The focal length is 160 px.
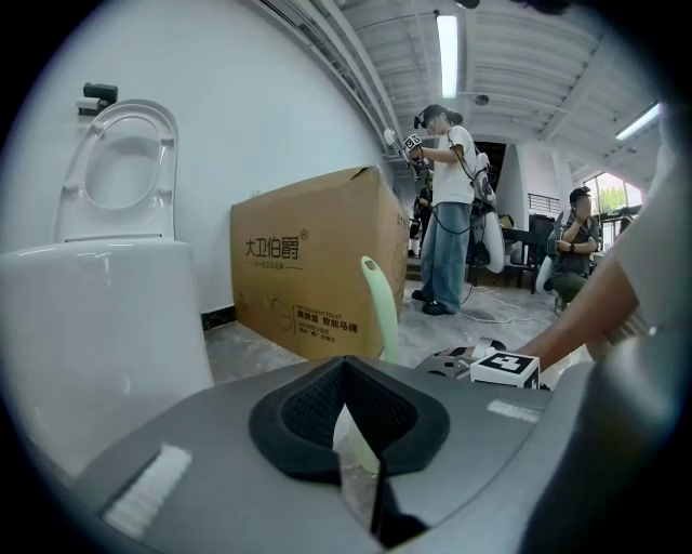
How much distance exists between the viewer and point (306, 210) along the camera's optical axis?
48.0 centimetres

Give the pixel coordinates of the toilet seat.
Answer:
(117,172)

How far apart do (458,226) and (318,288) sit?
975 mm

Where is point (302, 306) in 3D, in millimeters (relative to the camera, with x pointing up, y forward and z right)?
(-105, 546, -151)

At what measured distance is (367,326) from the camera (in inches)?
17.91

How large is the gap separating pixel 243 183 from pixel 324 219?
708 mm

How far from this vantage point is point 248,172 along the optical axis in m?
0.772

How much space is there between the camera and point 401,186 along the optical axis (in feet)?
13.119

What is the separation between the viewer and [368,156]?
7.352 feet

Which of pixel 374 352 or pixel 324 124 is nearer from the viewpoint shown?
pixel 374 352

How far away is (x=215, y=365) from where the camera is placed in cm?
46.4

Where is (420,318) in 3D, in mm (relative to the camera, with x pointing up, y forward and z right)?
(-273, 982, 476)

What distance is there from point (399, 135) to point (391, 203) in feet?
9.651

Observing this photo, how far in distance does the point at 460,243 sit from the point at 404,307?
0.593 meters

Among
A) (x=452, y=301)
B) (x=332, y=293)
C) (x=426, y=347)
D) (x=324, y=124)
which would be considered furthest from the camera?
(x=324, y=124)

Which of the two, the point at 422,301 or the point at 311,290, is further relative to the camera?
the point at 422,301

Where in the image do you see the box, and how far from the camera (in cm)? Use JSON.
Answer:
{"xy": [315, 271], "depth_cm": 49.8}

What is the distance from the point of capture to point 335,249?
17.94 inches

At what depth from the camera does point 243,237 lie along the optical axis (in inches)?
26.52
